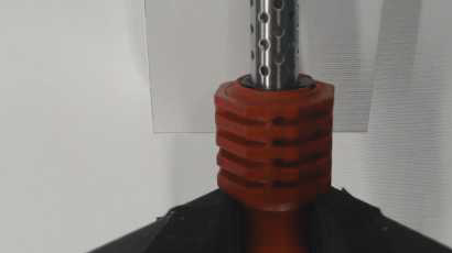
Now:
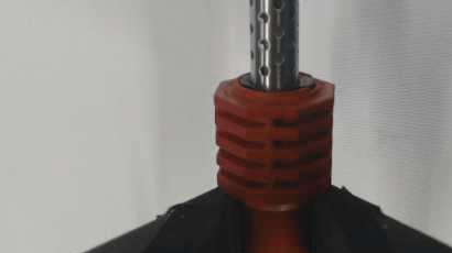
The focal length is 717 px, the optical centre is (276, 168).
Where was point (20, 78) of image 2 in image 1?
[43, 252]
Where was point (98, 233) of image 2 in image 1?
out of view
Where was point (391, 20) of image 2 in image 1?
hidden
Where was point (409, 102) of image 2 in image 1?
out of view
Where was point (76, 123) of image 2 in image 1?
out of view
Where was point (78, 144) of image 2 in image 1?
out of view
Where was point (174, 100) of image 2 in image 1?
out of view
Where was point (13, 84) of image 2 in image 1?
out of view
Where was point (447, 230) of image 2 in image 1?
out of view
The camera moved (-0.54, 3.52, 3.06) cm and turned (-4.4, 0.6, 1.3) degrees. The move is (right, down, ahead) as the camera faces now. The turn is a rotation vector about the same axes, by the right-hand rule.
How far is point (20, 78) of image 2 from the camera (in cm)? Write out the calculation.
Same point in image 1: (43, 252)
Lens distortion: small
Without the rotation = (43, 252) rotated by (4.4, -0.6, -1.3) degrees = (38, 202)
Disparity in y = 202 - 78 = 124 px
Pixels from centre = 202 - 168 = 34 px
Depth = (focal length * move down - pixels from centre * move ahead) / disparity = (717 * 3.52 - 34 * 3.06) / 124 = (2523.84 - 104.04) / 124 = 2419.8 / 124 = 19.5 cm
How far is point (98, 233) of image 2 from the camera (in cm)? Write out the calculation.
Same point in image 1: out of view, so can't triangulate
Estimated depth: about 23.6 cm
